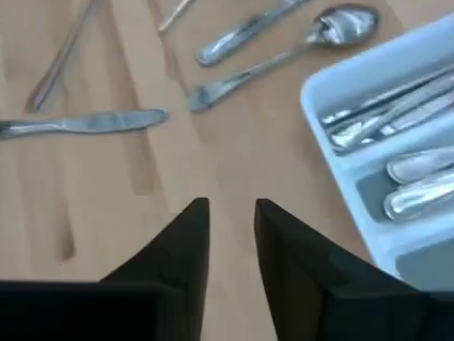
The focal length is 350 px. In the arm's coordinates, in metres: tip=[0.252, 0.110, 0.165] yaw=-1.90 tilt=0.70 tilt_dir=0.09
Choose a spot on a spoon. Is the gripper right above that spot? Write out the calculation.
Spoon: at (326, 30)
Where the gripper would land: (285, 229)
Gap right in the image ≈ 0.044 m
Gap up in the image ≈ 0.167 m
Image right, in the arm's axes = (cos(yaw), sin(yaw)) = (cos(-1.90), sin(-1.90)) = (-0.323, -0.946)
Image up, in the arm's axes = (-sin(yaw), cos(yaw)) = (0.946, -0.323)
Move = gap right × image right + gap up × image up = 0.044 × (-0.323, -0.946) + 0.167 × (0.946, -0.323) = (0.144, -0.096) m
Target = tip + move = (0.252, 0.110) + (0.144, -0.096) = (0.396, 0.014) m
Length of the move = √(0.144² + (-0.096)²) = 0.173 m
Lined up (within 0.02 m)? 0.173 ≥ 0.02, so no
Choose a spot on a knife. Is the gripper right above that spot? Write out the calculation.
Knife: at (71, 125)
Where the gripper would land: (285, 229)
Gap right in the image ≈ -0.201 m
Gap up in the image ≈ 0.102 m
Image right, in the arm's axes = (cos(yaw), sin(yaw)) = (cos(-1.90), sin(-1.90)) = (-0.323, -0.946)
Image up, in the arm's axes = (-sin(yaw), cos(yaw)) = (0.946, -0.323)
Move = gap right × image right + gap up × image up = -0.201 × (-0.323, -0.946) + 0.102 × (0.946, -0.323) = (0.161, 0.157) m
Target = tip + move = (0.252, 0.110) + (0.161, 0.157) = (0.413, 0.267) m
Length of the move = √(0.161² + 0.157²) = 0.225 m
Lined up (within 0.02 m)? 0.225 ≥ 0.02, so no
